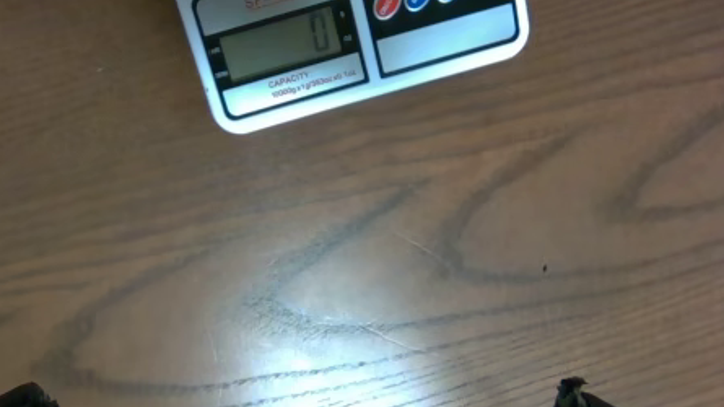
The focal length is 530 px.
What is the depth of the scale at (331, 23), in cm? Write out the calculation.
True size ≈ 15.3 cm
Opposite edges: (189, 38), (526, 38)
Size in pixels = 526 − 189 = 337 px
Depth = focal length × true size ÷ size in pixels = 530 × 15.3 ÷ 337 = 24.1 cm
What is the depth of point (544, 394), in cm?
28.5
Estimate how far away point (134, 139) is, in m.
0.257
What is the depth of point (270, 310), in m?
0.272
